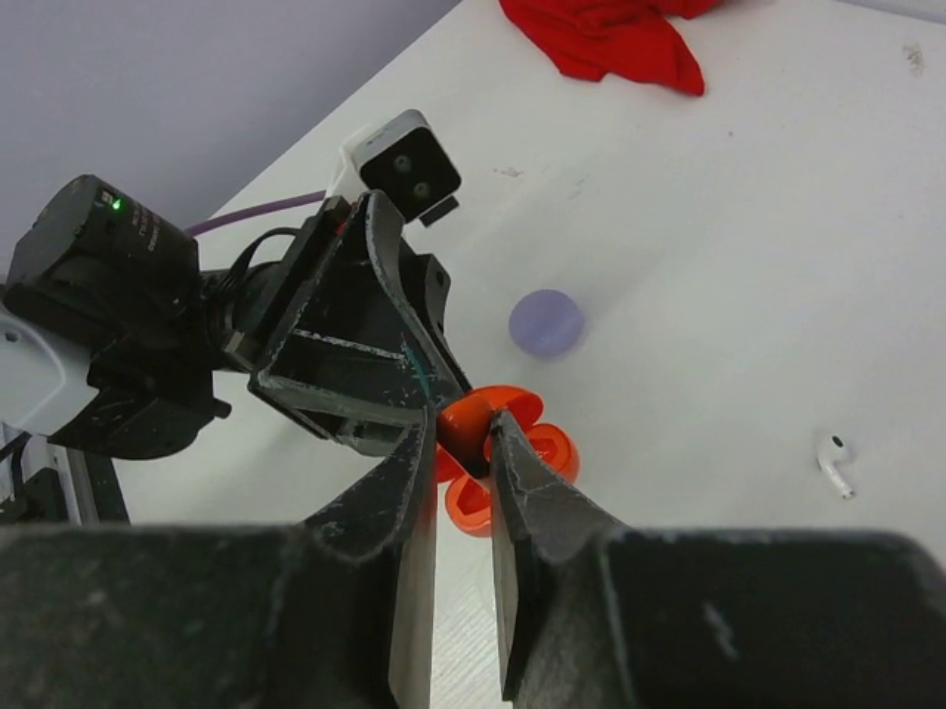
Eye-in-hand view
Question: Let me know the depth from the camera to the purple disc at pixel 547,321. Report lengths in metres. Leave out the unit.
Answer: 0.390

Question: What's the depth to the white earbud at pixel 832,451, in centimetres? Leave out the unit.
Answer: 29.6

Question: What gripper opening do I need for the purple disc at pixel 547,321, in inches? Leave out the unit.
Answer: 1.9

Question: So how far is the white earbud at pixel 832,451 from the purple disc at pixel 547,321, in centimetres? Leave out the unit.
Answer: 18.0

